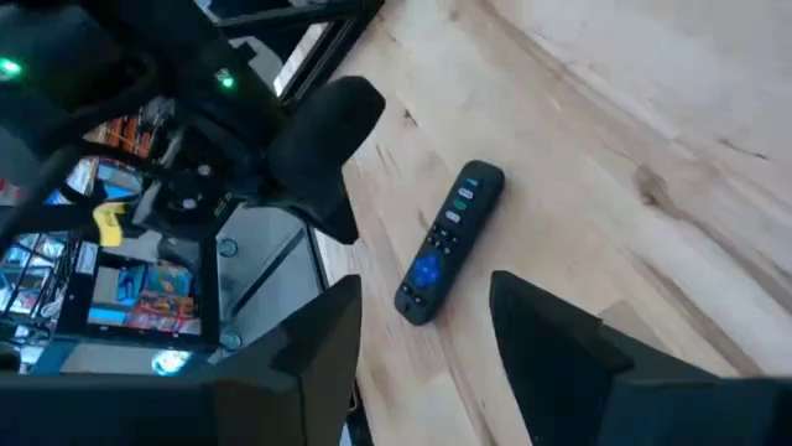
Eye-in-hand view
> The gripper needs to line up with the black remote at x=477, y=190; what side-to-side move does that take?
Right 53 millimeters.
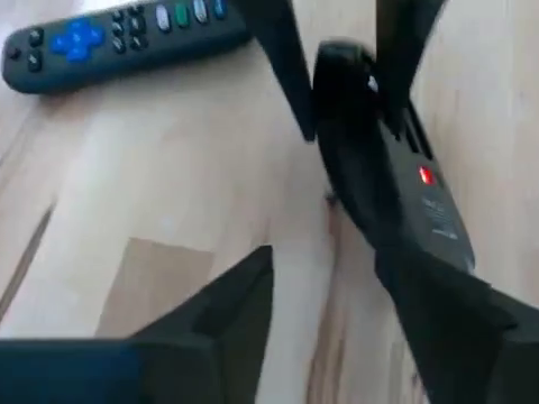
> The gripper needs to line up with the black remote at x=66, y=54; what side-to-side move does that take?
Left 131 millimeters.
